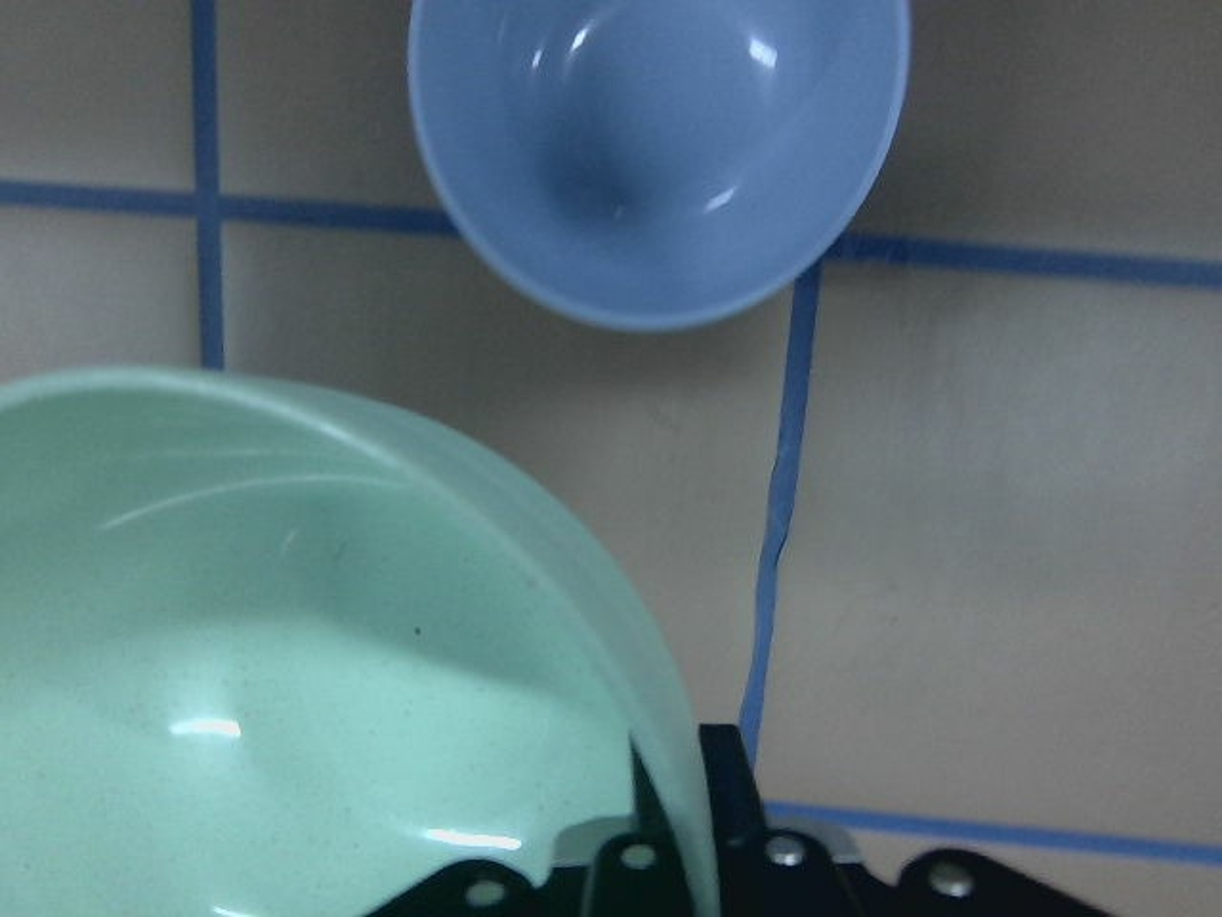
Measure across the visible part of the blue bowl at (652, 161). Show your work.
True span ≈ 14.0 cm
Edge pixels: (426, 165), (879, 165)
Apparent span = 879 − 426 = 453 px
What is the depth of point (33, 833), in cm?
16.8
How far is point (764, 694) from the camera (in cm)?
38.3
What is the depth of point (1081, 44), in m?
0.319
